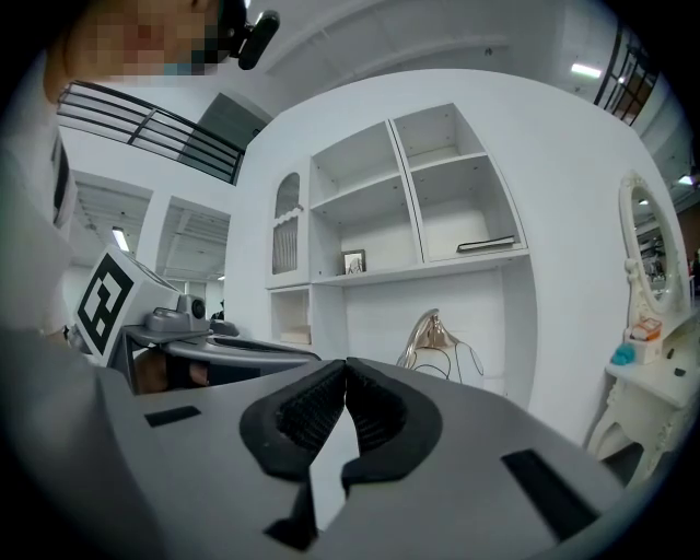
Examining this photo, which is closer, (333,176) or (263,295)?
(333,176)

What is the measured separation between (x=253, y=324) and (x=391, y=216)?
1.311 meters

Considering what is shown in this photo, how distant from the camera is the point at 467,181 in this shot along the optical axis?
475 mm

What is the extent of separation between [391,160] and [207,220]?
2582 millimetres

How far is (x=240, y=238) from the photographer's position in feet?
5.017

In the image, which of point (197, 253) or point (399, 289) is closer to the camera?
point (399, 289)

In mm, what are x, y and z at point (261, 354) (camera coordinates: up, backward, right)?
(-52, -96, -58)

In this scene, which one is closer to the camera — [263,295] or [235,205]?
[263,295]

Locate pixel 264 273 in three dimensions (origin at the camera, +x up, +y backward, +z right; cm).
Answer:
(2.2, -123.2, -67.6)

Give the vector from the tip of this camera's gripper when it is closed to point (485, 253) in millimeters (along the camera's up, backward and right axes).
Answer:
(113, -243, 353)

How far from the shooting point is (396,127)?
539 mm

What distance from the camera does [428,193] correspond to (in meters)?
0.571

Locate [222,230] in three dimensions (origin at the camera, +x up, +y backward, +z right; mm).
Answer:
(763, -2270, -2071)

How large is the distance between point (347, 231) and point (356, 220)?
7.9 centimetres

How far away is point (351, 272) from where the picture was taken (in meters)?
0.768

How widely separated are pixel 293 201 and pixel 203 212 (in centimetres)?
191.3

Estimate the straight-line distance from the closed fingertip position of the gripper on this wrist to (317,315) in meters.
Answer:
0.537

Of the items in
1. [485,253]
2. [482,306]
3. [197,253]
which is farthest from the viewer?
[197,253]

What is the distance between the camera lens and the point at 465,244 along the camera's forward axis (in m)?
0.361

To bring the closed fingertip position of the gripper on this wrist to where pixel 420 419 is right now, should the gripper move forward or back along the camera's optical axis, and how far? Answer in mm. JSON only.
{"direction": "back", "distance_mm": 62}

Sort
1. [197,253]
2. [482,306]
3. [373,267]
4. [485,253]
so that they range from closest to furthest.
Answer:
[485,253] < [482,306] < [373,267] < [197,253]

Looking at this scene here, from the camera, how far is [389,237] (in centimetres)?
73.2

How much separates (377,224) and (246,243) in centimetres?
132.0

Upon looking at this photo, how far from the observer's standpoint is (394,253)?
71.6 centimetres

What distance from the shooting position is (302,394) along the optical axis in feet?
0.202

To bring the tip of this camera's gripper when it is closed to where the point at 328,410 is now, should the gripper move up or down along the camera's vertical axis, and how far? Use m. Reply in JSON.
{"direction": "down", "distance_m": 0.025}

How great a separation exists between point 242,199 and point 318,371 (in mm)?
2241
